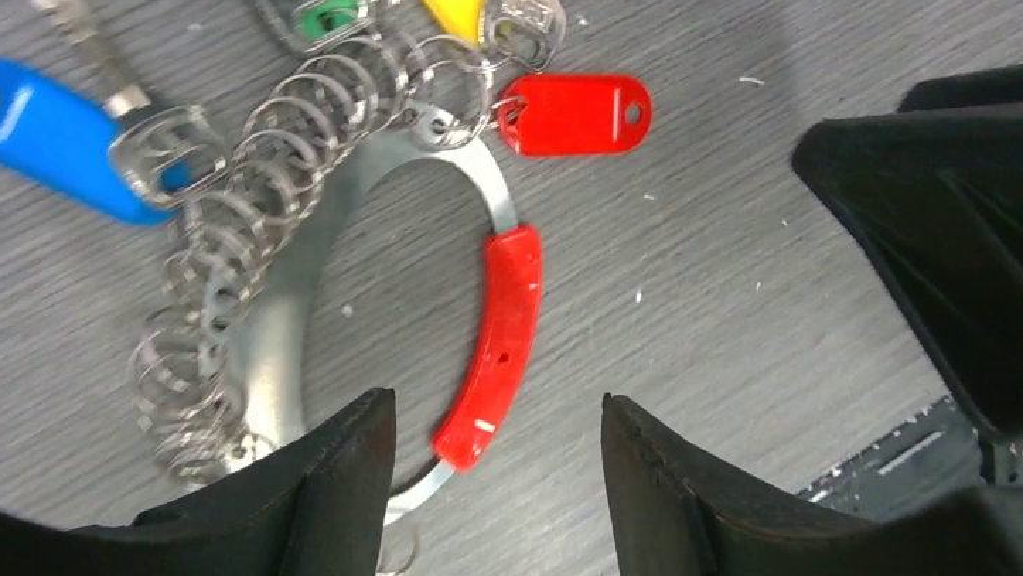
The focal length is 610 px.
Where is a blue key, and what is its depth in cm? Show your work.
Pixel: (20, 121)
Opposite edges: (43, 183), (85, 98)
Size in the image = √((85 - 43)² + (183 - 98)²) = 95 px
Real size ≈ 2.2 cm
Distance = focal length × real size / size in the image = 610 × 2.2 / 95 = 14.1 cm
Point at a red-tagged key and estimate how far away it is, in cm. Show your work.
Pixel: (566, 113)
Opposite edges: (574, 75), (574, 153)
Size in the image = 153 - 75 = 78 px
Real size ≈ 2.1 cm
Distance = focal length × real size / size in the image = 610 × 2.1 / 78 = 16.4 cm
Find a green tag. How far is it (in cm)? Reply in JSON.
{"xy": [324, 21], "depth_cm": 14.8}
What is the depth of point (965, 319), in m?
0.126
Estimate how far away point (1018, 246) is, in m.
0.114
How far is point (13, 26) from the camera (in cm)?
13.1
